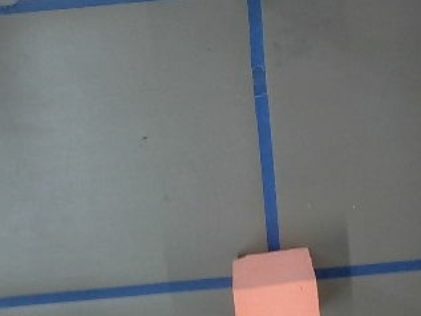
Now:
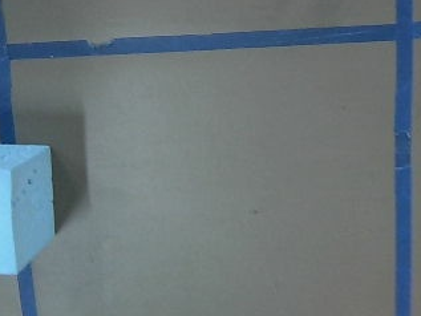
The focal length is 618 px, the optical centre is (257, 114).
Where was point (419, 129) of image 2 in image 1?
[270, 63]
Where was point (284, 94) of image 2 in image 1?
[160, 40]
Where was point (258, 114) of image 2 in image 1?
[140, 57]
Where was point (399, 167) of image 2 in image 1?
[257, 96]
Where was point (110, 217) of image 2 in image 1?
[26, 148]
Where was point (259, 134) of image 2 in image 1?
[143, 74]
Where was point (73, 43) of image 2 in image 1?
out of view
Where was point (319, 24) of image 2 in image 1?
out of view
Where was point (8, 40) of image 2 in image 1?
out of view
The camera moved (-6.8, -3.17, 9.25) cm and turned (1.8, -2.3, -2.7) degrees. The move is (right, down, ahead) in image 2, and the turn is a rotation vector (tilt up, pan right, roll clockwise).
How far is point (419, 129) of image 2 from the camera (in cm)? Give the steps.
Same point in image 1: (270, 63)
Lens distortion: small
Corrected for the turn = (270, 63) rotated by (-1.8, 2.3, 2.7) degrees = (297, 84)
Parallax in x = 297 - 419 = -122 px
Pixels from centre = 297 - 257 = 40 px
Depth = (focal length × move right - pixels from centre × move ahead) / parallax = (618 × (-6.8) - 40 × 9.25) / (-122) = (-4202.4 - 370) / (-122) = -4572.4 / (-122) = 37.5 cm
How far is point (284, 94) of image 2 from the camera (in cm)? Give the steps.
Same point in image 1: (160, 40)
Lens distortion: small
Corrected for the turn = (160, 40) rotated by (-1.8, 2.3, 2.7) degrees = (189, 56)
Parallax in x = 189 - 284 = -95 px
Pixels from centre = 189 - 257 = -68 px
Depth = (focal length × move right - pixels from centre × move ahead) / parallax = (618 × (-6.8) - (-68) × 9.25) / (-95) = (-4202.4 - (-629)) / (-95) = -3573.4 / (-95) = 37.6 cm
